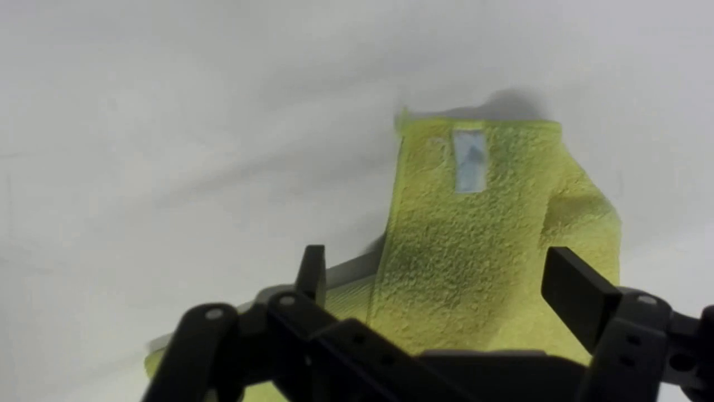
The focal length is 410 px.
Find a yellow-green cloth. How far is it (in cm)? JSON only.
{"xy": [449, 297], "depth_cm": 25.0}
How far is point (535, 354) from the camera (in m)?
0.097
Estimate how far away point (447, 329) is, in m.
0.252
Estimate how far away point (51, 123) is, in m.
0.221
